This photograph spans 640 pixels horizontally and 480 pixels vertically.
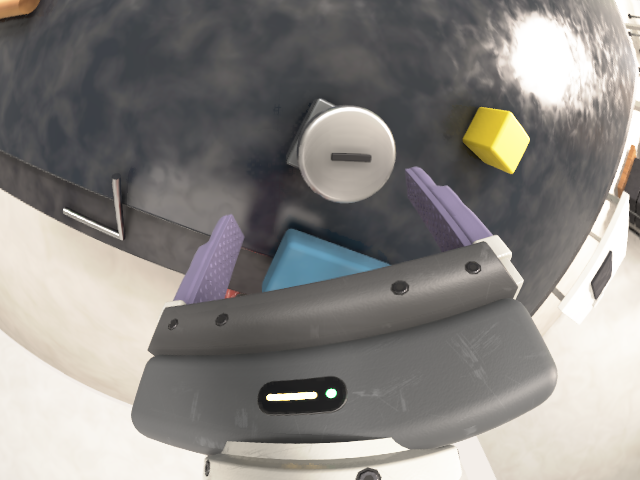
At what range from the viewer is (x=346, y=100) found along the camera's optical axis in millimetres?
193

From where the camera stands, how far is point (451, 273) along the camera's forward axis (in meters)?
0.057

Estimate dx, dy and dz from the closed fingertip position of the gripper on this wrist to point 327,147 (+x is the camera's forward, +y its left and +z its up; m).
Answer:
(-0.007, -0.005, 0.034)

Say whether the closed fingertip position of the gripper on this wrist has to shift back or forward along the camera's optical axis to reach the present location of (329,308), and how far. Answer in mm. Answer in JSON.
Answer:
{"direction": "back", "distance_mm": 91}

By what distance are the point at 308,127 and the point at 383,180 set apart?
61 mm

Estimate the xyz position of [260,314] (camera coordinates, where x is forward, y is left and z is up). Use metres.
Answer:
(0.064, 0.016, -0.020)

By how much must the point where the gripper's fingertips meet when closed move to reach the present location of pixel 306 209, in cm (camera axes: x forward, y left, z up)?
(8.9, 1.2, 0.7)

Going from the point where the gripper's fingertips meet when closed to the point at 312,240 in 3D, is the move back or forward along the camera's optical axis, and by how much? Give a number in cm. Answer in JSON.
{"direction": "forward", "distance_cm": 9.0}

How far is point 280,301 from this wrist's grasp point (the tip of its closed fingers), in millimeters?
94

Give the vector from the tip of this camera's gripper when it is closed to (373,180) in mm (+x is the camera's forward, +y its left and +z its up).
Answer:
(9, -37, 18)

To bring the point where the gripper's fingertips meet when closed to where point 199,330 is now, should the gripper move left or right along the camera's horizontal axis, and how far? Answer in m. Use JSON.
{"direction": "left", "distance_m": 0.035}

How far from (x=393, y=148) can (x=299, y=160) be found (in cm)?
6.2

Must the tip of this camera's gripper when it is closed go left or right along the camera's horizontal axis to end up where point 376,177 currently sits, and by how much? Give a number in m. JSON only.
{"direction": "right", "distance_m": 0.039}

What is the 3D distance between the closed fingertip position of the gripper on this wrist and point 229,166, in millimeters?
107

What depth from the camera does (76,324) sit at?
122.8 cm

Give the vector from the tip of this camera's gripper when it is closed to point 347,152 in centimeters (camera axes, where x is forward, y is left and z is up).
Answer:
(-0.3, -1.8, 3.3)

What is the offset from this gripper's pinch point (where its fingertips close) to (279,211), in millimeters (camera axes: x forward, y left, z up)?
(85, 38, 5)

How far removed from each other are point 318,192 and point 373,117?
0.060 m

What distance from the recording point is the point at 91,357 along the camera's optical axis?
144.2 centimetres

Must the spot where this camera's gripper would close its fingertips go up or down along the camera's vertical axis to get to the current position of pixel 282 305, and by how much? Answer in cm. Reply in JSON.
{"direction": "down", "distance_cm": 4.0}
